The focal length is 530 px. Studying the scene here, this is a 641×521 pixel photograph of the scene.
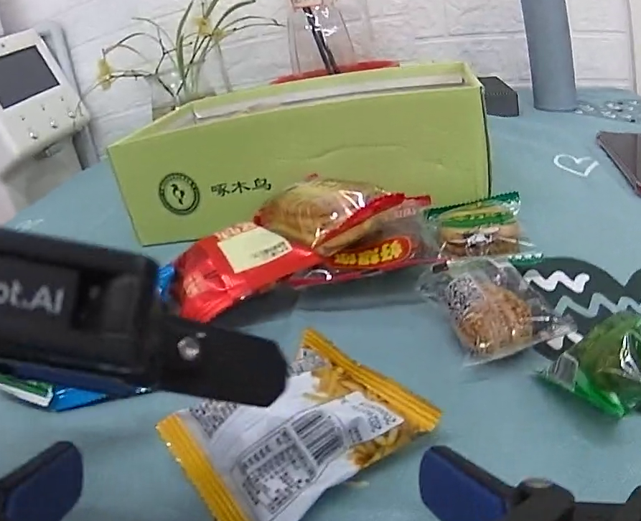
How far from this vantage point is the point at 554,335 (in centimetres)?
23.0

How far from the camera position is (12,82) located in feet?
2.50

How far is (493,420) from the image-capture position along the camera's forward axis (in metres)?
0.20

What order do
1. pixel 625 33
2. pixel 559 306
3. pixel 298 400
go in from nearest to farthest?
pixel 298 400
pixel 559 306
pixel 625 33

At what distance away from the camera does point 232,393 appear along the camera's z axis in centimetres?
13.2

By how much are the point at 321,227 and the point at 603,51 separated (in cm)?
69.4

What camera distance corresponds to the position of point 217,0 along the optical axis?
2.392ft

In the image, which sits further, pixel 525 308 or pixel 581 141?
pixel 581 141

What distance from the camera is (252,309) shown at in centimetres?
30.6

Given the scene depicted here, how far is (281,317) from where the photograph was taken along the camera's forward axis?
0.958 feet

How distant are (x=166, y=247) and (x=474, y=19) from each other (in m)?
0.60

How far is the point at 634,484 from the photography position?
155mm

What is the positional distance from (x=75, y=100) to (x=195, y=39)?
31.5 cm

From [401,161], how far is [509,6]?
54.2 cm

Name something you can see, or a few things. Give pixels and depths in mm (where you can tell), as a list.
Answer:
- green candy [615,365]: 172 mm
- light green box [306,158]: 368 mm
- crumpled yellow-and-white snack packet [306,437]: 172 mm
- clear-wrapped cookie [493,308]

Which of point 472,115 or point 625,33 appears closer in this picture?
point 472,115

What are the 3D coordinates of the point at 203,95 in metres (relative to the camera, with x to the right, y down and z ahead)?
(-0.169, -0.250, 0.767)

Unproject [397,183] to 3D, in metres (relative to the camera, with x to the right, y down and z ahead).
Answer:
(0.053, -0.053, 0.361)
